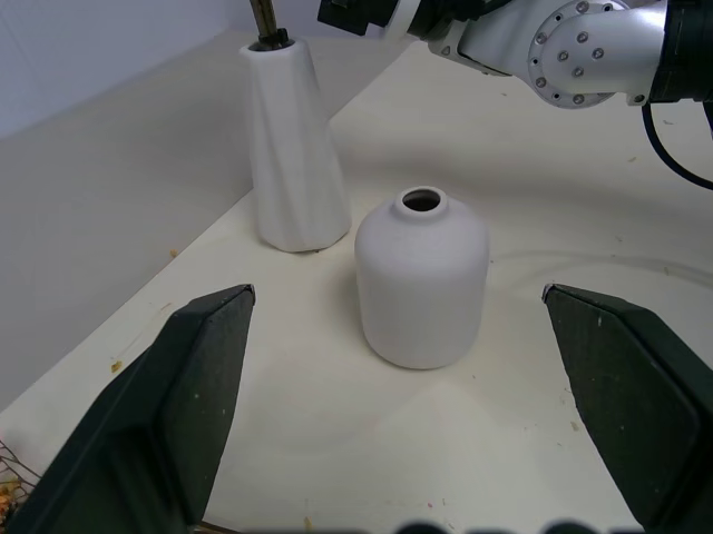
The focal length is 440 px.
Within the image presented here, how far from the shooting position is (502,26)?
0.25 meters

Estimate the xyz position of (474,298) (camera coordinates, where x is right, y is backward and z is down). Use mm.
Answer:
(60, -227, 14)

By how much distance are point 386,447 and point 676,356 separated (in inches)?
6.95

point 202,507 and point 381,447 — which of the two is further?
point 381,447

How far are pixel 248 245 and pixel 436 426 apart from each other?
207 millimetres

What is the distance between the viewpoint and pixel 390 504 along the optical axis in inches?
7.95

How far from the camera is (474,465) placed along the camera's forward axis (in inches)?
8.33

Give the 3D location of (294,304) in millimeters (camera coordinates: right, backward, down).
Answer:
(-44, -301, 23)

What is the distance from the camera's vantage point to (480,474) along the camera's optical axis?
208 millimetres

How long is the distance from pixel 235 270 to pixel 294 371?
109mm

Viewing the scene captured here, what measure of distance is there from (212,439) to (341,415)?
17.1 cm

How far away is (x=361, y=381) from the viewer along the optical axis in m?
0.25

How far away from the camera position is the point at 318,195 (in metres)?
0.31

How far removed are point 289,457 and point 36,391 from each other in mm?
171

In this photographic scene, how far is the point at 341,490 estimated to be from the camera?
0.21 metres

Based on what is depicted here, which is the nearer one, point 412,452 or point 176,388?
point 176,388

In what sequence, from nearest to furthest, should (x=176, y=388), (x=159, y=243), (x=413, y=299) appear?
(x=176, y=388), (x=413, y=299), (x=159, y=243)

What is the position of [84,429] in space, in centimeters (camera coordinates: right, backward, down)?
(-3.7, -5.8, 2.2)

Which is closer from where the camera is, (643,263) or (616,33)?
(616,33)

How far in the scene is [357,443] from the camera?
8.87 inches

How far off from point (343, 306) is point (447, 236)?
11.2 centimetres

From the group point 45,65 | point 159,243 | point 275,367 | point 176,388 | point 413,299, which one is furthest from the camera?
point 45,65

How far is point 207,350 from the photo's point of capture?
0.242 ft
